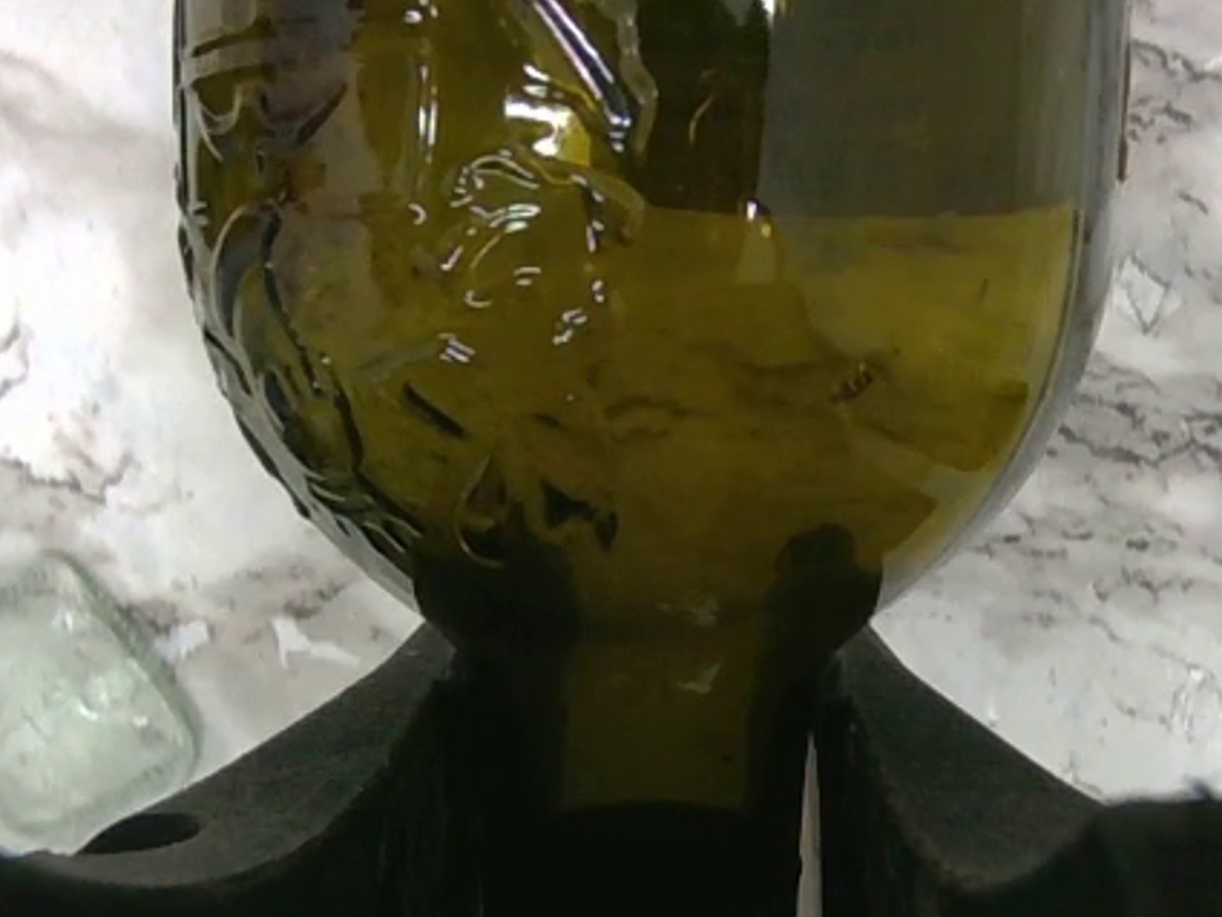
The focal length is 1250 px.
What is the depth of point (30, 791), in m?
0.247
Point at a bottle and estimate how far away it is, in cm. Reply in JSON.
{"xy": [654, 10], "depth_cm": 8.8}
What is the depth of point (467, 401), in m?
0.093
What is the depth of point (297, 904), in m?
0.064
